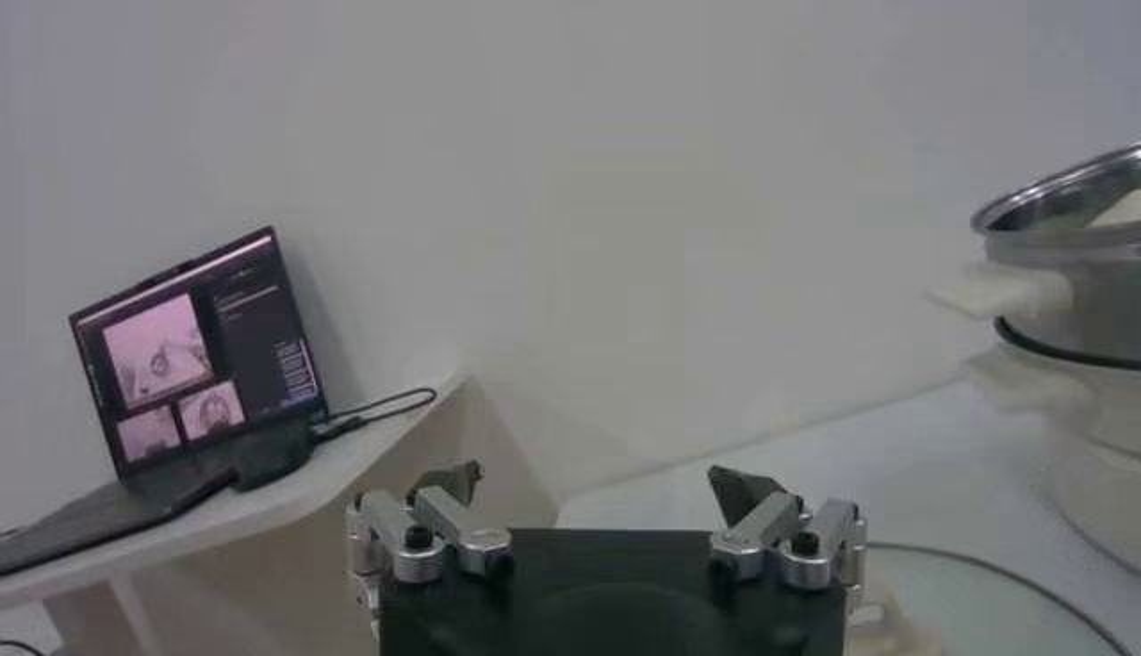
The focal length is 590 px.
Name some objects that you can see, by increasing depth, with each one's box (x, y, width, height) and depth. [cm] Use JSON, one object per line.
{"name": "white pot", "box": [931, 143, 210, 224], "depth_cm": 31.5}
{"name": "white pot", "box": [965, 342, 176, 113], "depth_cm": 32.3}
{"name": "black power adapter", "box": [234, 419, 78, 73], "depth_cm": 53.5}
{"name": "black cable", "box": [312, 387, 127, 57], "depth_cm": 64.8}
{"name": "black laptop", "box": [0, 228, 328, 346], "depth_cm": 80.4}

